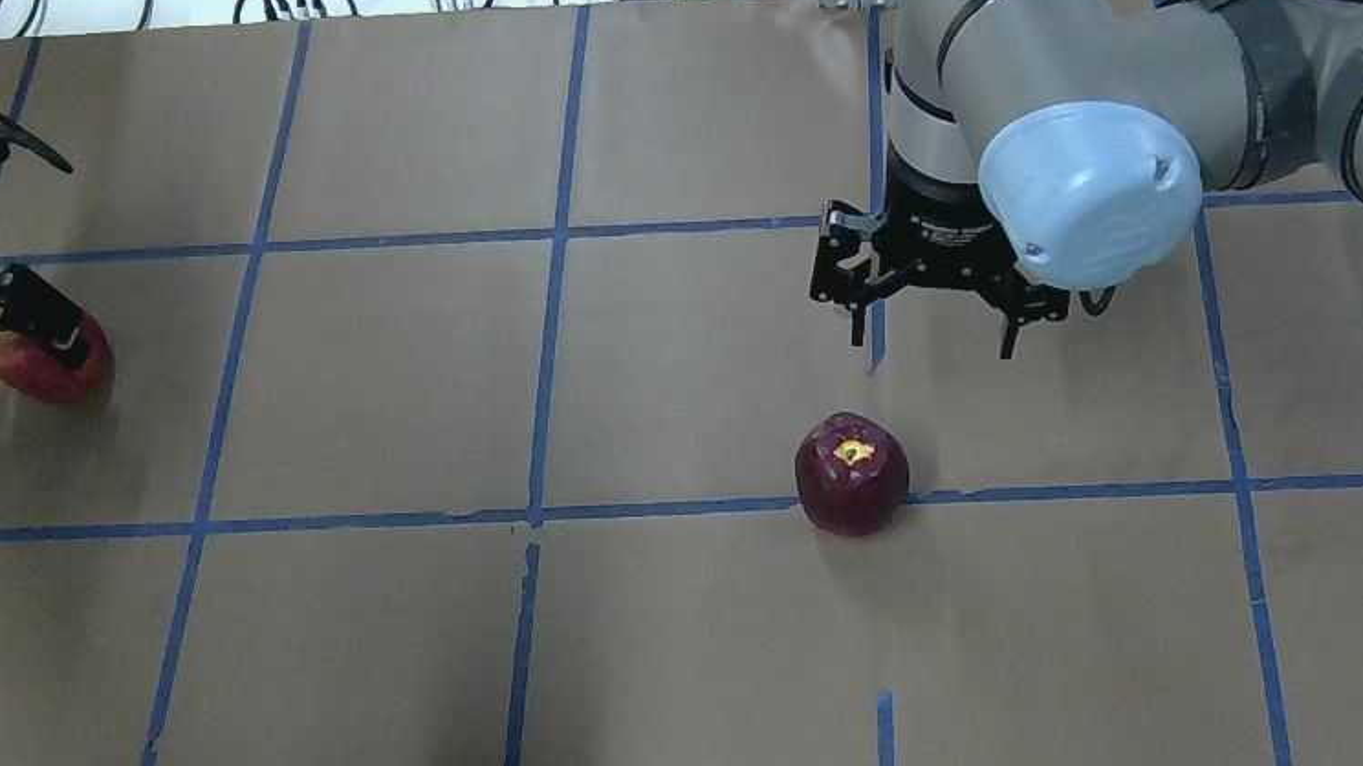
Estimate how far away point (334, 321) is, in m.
0.975
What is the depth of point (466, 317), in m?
0.965
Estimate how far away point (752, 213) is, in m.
0.989
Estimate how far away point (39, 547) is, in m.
0.907
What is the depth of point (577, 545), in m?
0.883
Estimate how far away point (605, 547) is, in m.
0.880
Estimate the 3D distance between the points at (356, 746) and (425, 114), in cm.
52.7
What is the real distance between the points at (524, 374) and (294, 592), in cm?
22.1
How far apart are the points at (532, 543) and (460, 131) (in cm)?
38.0
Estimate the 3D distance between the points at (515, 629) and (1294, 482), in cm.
53.7
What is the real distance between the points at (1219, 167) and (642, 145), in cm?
63.8
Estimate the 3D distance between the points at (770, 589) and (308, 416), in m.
0.374
